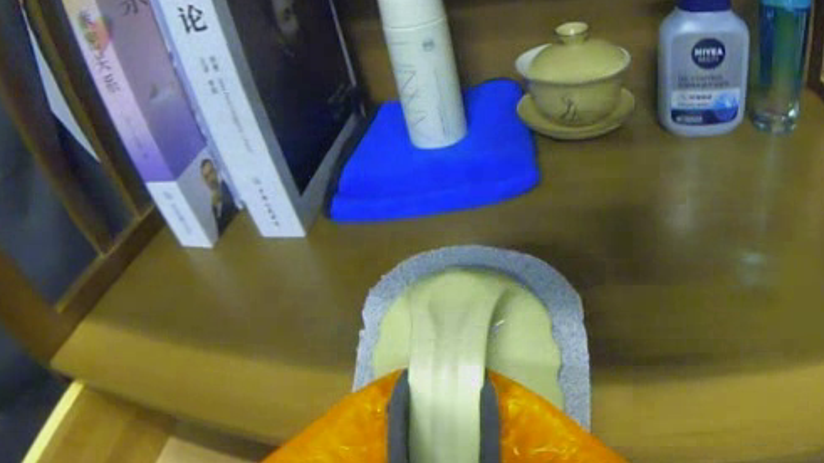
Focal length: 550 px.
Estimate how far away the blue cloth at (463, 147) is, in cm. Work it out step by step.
Real span ~ 13.0 cm
Edges: (343, 173), (531, 133)
Span in the image = sqrt((531 - 343)**2 + (173 - 133)**2) = 192 px
Depth = focal length * real span / span in the image = 550 * 13.0 / 192 = 37.2 cm
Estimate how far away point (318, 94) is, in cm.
38.8
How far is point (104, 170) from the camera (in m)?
0.344
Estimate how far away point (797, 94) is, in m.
0.338
